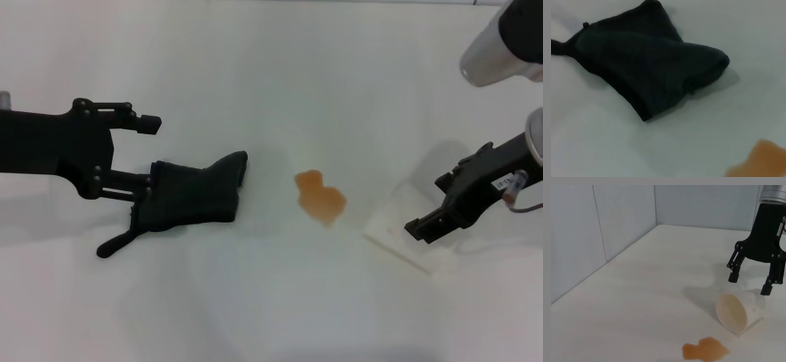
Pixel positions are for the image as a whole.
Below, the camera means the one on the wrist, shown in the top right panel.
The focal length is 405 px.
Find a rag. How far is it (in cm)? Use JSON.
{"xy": [643, 59], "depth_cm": 32.1}
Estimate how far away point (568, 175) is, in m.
0.307
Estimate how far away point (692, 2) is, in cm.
37.6
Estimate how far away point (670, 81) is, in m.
0.307
